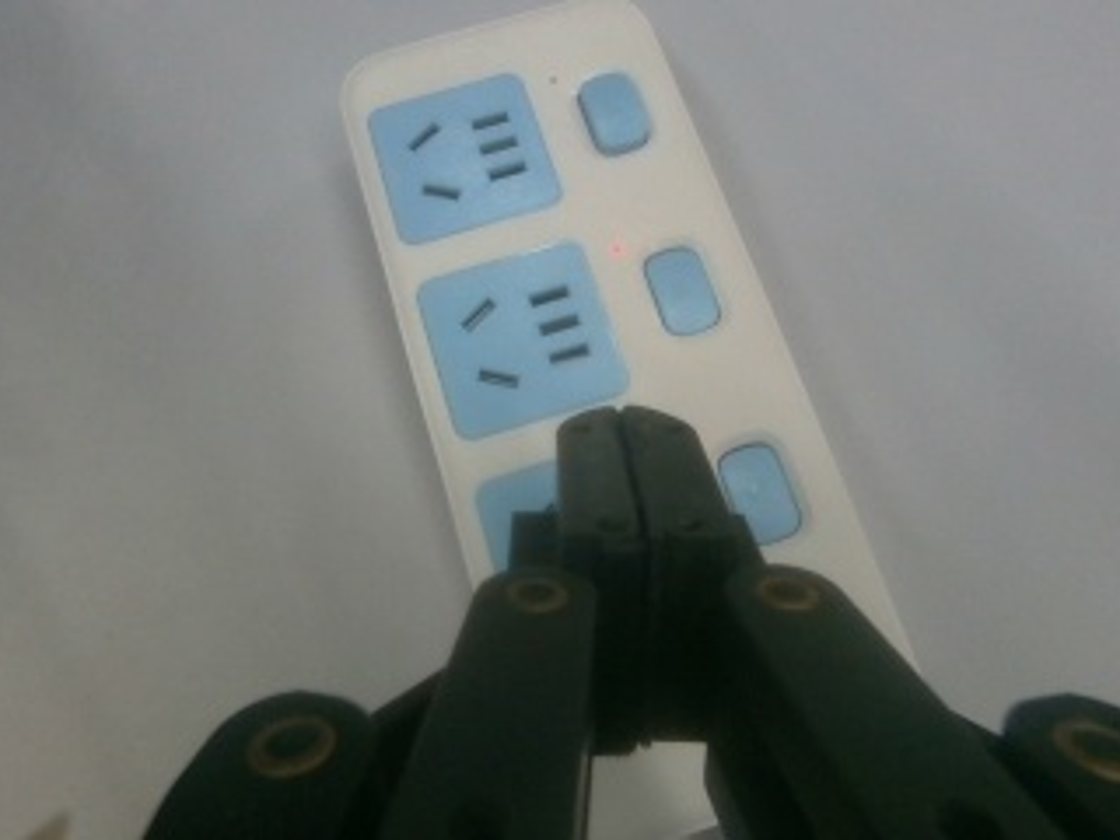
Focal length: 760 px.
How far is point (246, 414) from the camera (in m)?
0.17
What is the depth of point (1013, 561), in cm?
16.5
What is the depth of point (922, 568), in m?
0.17
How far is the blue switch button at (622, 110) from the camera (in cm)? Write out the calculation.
Physical span ≈ 1.2 cm
Endpoints: (590, 123), (642, 103)
Span in pixels = √((642 − 590)² + (123 − 103)²) = 56 px
Depth = focal length × physical span ÷ span in pixels = 760 × 1.2 ÷ 56 = 16.3 cm
